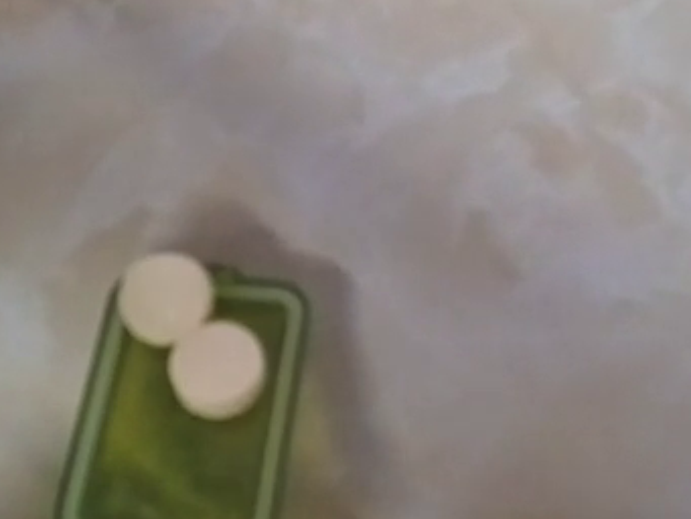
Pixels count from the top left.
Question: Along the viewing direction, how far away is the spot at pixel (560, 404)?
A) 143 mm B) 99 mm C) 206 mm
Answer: A

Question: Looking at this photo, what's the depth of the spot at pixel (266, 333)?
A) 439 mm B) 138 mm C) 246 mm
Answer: B

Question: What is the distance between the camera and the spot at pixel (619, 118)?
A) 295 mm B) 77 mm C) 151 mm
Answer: C

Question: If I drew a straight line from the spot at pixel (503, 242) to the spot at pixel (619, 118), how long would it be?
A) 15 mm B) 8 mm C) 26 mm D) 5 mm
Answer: C

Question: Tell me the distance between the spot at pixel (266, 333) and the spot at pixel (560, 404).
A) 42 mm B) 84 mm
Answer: A

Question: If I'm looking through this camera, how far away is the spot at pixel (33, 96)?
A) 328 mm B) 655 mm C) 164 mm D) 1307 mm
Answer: C

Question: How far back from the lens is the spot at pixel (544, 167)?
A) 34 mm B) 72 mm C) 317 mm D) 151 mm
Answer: D

